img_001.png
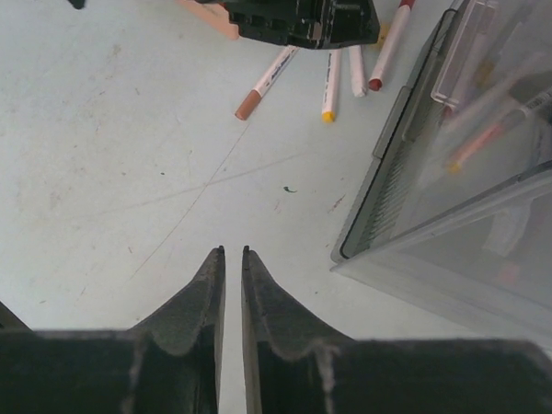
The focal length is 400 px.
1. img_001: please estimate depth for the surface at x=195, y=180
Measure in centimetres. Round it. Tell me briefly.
The camera is 38cm from the surface at x=195, y=180.
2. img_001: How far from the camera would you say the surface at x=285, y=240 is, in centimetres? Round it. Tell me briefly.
Close to 37cm.
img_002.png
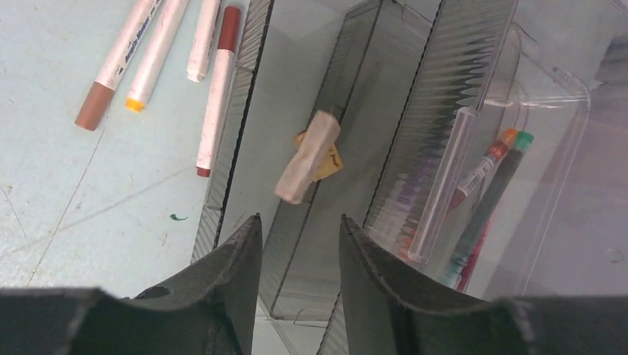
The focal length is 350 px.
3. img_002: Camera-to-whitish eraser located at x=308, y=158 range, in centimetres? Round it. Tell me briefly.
It's 22cm away.
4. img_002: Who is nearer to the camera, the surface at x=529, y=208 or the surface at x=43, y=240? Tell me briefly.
The surface at x=43, y=240 is nearer.
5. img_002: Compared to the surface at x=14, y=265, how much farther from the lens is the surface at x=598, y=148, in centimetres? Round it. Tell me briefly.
5cm.
